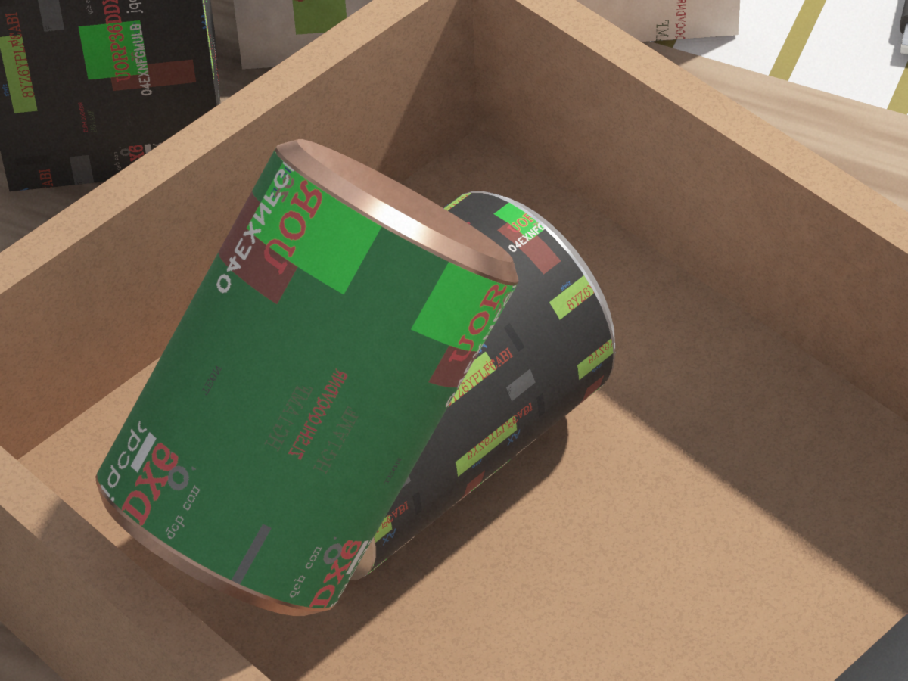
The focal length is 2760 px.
The spot at pixel column 416, row 170 lies at roughly 950mm from the camera.
The spot at pixel column 375, row 163 lies at roughly 929mm from the camera.
The can seen at column 304, row 380 lies at roughly 708mm from the camera.
